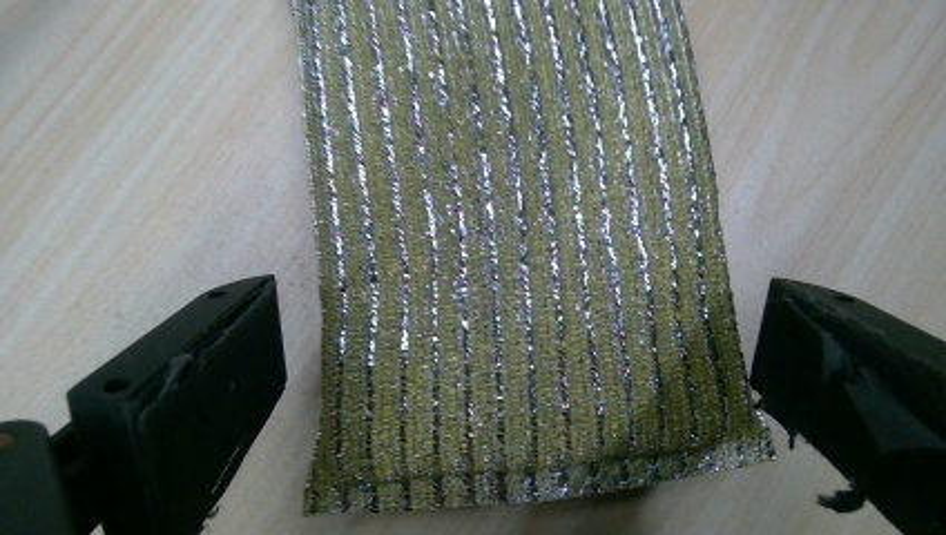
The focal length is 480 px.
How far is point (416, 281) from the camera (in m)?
0.108
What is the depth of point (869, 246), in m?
0.118
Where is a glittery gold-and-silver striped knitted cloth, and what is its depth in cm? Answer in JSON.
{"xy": [534, 373], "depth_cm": 9.2}
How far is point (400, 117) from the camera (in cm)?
11.4
